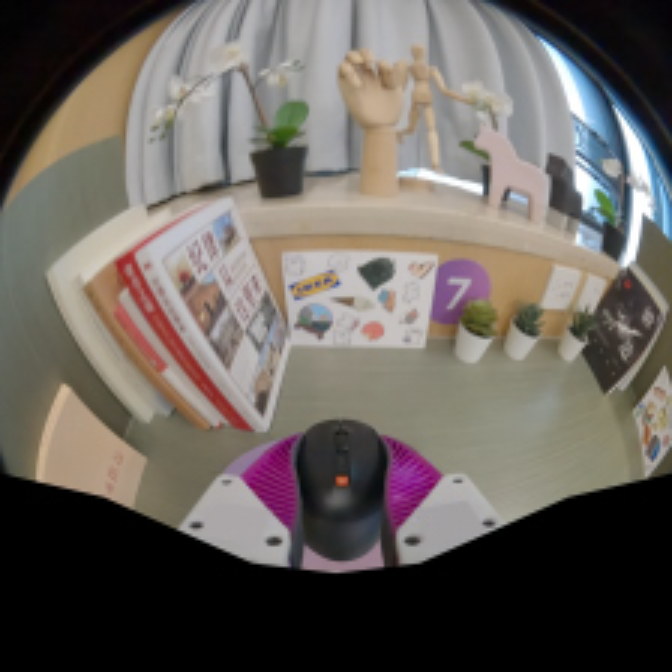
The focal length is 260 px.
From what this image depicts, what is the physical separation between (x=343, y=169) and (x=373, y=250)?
33.5cm

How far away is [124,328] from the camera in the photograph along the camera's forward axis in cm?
19.1

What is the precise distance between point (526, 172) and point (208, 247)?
485mm

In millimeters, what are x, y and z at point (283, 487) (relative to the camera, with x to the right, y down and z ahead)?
(-22, 62, 92)

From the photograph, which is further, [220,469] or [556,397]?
[556,397]

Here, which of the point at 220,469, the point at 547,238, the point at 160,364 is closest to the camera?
the point at 160,364

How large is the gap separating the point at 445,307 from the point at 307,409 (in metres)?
0.254

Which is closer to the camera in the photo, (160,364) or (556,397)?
(160,364)

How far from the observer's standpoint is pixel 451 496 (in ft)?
0.258

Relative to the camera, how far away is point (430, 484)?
0.090 m

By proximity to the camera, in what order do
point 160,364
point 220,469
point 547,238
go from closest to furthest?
point 160,364, point 220,469, point 547,238

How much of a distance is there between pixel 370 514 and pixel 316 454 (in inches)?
1.55

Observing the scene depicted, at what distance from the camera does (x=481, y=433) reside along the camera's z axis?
28.6 cm

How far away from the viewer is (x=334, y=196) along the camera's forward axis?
329 millimetres

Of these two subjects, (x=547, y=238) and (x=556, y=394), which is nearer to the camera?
(x=547, y=238)

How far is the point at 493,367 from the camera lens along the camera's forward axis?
36.8cm

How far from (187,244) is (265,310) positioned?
159 millimetres

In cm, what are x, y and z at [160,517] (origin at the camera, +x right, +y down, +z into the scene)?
(-21.2, 22.0, 19.5)

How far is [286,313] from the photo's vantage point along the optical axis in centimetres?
39.4

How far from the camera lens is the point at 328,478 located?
102 mm

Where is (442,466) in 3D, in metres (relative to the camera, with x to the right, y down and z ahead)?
(0.123, 0.152, 0.259)

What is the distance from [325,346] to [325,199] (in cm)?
22.0

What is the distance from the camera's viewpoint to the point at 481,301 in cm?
34.1
